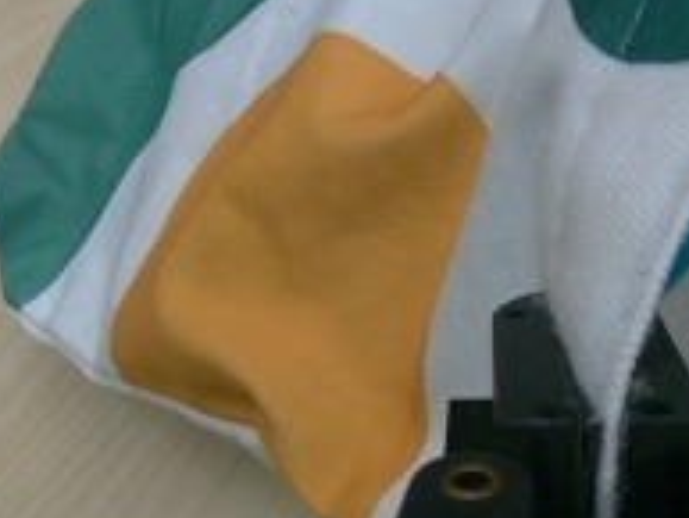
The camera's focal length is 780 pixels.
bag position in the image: column 290, row 230
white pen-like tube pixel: no white pen-like tube in view
